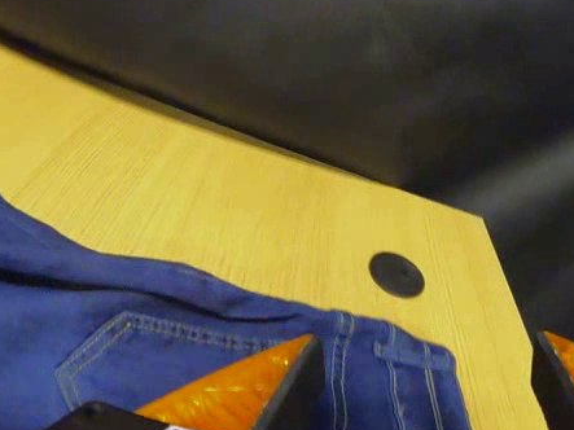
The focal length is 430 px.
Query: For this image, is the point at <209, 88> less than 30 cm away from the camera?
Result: No.
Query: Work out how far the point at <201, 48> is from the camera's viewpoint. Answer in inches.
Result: Estimated at 14.9 in.
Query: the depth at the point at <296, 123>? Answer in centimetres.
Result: 44.4 cm, roughly.
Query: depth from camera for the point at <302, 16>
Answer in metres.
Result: That's 0.340 m.
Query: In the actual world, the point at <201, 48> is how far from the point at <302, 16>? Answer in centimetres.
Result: About 10.8 cm, straight-line.
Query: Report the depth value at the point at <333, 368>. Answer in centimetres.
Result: Around 23.3 cm.
